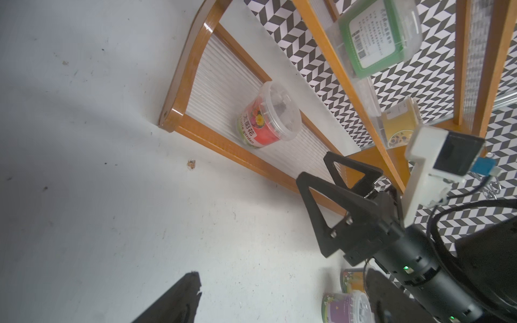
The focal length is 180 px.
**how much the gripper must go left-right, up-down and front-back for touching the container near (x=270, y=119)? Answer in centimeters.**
0.4 centimeters to the left / 4.7 centimeters up / 14.6 centimeters forward

